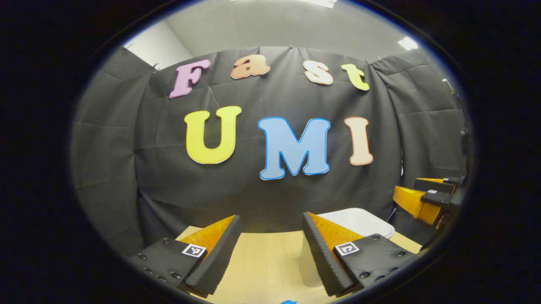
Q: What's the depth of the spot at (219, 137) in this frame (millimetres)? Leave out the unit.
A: 698
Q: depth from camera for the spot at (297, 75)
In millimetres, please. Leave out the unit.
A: 730
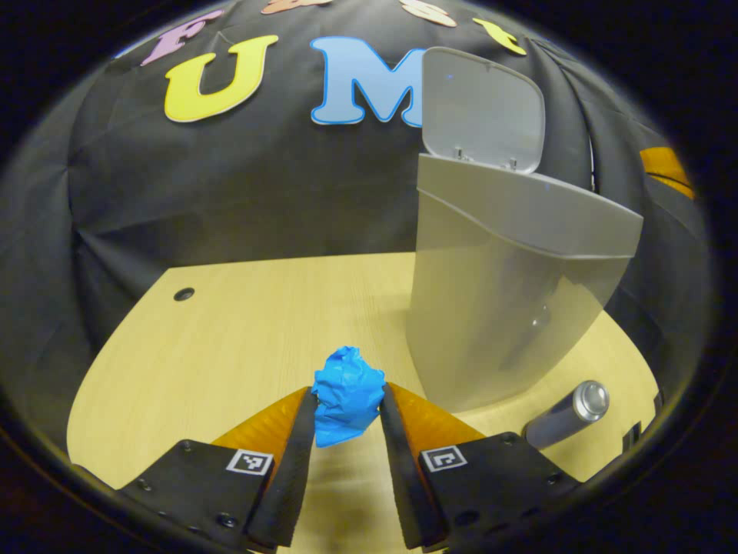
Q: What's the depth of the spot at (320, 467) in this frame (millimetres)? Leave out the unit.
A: 191
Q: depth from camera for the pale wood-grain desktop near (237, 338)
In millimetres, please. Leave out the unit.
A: 368
